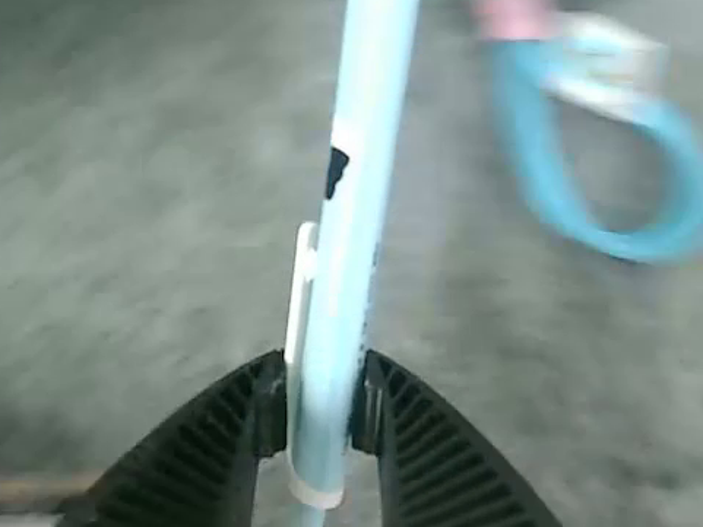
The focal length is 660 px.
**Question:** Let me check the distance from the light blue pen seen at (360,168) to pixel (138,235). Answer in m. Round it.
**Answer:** approximately 0.11 metres

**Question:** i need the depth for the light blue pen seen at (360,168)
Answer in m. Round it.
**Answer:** approximately 0.11 metres

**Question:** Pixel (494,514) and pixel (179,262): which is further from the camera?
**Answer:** pixel (179,262)

